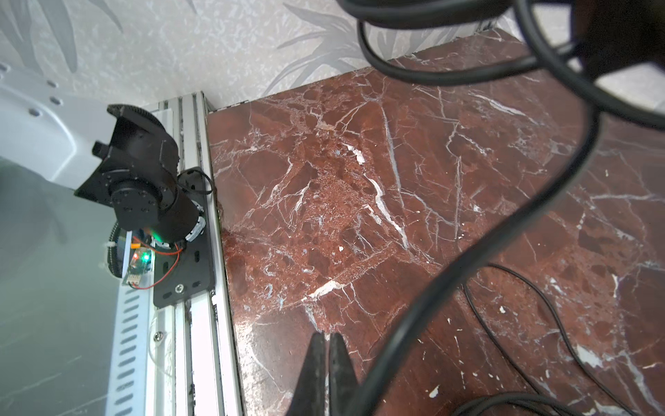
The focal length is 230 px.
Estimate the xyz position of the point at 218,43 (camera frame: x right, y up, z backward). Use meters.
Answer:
(-0.208, 0.308, -0.462)

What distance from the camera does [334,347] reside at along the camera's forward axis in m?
0.082

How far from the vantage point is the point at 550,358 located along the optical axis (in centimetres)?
23.6

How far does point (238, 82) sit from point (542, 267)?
616mm

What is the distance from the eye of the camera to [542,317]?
25.4 centimetres

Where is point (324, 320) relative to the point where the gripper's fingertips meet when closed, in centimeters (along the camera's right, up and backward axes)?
(0.2, -6.8, -17.3)

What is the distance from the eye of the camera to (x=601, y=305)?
0.255m

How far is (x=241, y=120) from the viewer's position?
1.497 feet

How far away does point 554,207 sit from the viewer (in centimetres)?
31.7

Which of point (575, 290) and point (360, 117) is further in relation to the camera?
point (360, 117)

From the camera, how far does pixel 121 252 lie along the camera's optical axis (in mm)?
326

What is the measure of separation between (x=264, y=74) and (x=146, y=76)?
230 millimetres

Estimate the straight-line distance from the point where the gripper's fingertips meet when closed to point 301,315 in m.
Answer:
0.190

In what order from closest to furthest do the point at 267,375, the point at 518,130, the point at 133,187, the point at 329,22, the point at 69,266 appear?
1. the point at 133,187
2. the point at 267,375
3. the point at 69,266
4. the point at 518,130
5. the point at 329,22

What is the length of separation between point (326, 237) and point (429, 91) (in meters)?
0.355

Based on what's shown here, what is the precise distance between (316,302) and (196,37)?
1.637ft

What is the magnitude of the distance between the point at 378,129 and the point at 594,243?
1.052 feet

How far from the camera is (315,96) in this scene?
0.478 meters

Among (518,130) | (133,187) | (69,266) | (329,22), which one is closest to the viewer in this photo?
(133,187)

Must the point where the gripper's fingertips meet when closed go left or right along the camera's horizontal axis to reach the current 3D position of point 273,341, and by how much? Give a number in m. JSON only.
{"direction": "left", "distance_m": 0.055}

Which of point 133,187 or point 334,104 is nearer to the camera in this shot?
point 133,187

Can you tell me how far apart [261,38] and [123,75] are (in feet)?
0.894

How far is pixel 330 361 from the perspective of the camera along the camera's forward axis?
0.077 metres

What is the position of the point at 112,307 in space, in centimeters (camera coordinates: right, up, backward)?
(-26.2, -11.3, -28.9)

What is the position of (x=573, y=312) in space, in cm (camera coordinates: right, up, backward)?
(27.2, -10.4, -25.4)

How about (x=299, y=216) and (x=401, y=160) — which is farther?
(x=401, y=160)

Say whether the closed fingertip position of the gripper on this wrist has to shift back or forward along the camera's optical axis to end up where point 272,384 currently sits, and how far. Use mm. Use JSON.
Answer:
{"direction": "forward", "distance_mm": 146}
